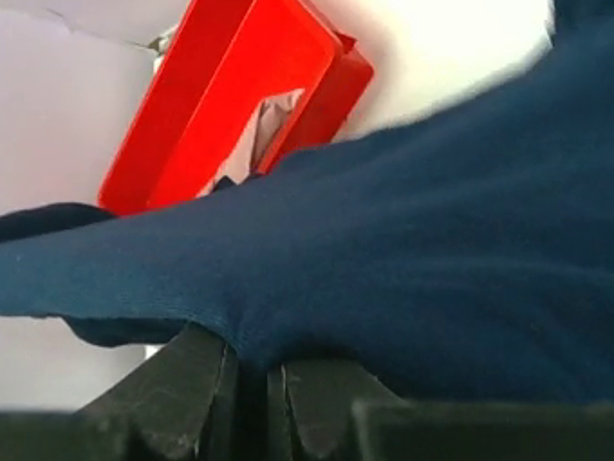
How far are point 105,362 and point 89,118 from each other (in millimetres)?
372

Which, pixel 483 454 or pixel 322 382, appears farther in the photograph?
pixel 322 382

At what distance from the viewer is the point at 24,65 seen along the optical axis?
3.342 ft

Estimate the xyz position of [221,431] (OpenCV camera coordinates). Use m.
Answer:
(-0.010, 0.022, 0.080)

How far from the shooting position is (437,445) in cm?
3.4

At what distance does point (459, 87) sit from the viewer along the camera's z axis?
657mm

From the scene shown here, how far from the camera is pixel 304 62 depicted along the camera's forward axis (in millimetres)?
822

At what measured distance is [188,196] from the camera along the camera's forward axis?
0.98 meters

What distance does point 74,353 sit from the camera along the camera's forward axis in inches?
40.21

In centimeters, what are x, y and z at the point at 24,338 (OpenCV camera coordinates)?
(-39.3, 15.1, 97.4)

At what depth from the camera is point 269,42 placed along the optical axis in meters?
0.88

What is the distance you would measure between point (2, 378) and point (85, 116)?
0.40m

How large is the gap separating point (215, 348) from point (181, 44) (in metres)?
0.87

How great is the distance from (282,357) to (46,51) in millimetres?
1062

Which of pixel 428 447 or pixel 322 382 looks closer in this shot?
pixel 428 447

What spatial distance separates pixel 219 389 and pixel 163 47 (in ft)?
3.67

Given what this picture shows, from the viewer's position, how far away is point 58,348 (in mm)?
1005

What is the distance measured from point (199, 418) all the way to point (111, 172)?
0.97 metres

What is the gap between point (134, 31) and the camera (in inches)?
43.49

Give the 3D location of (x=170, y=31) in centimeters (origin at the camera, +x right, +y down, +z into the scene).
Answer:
(-21.6, -31.5, 110.3)
